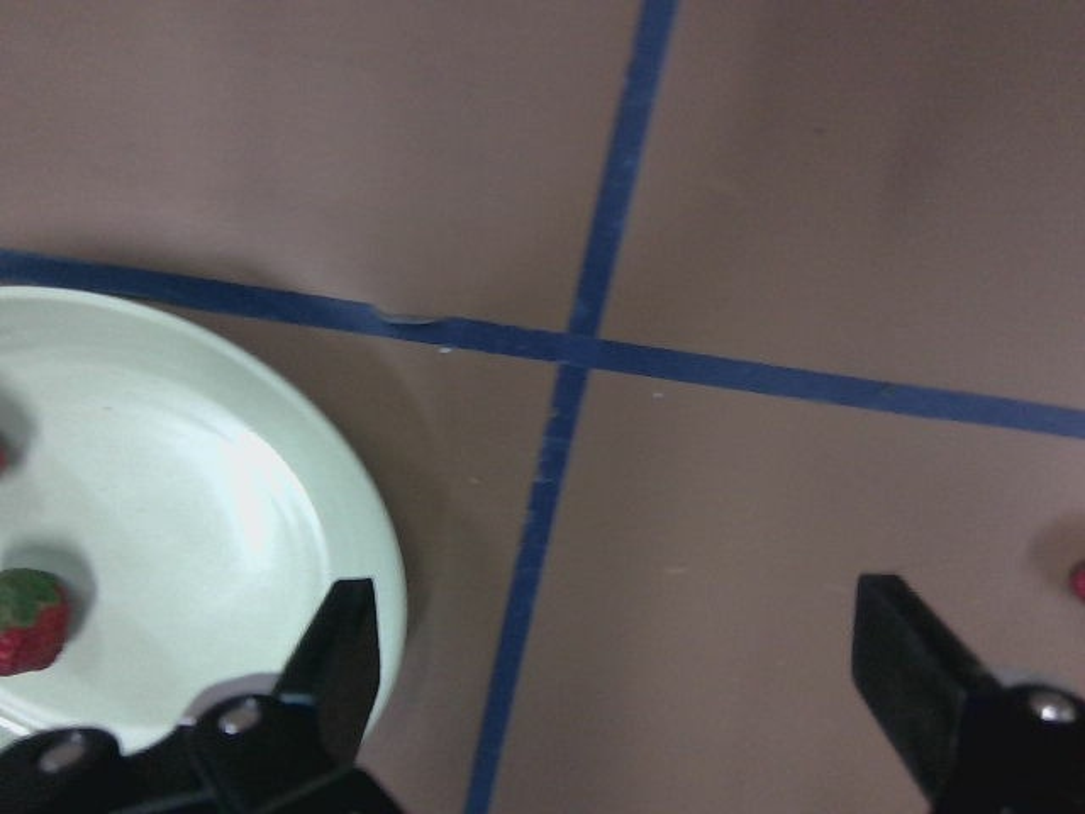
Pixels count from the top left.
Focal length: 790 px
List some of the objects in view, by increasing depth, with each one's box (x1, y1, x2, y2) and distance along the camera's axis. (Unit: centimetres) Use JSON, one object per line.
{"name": "red strawberry", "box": [0, 568, 70, 677], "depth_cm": 24.3}
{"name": "white plate", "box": [0, 287, 405, 750], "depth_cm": 25.2}

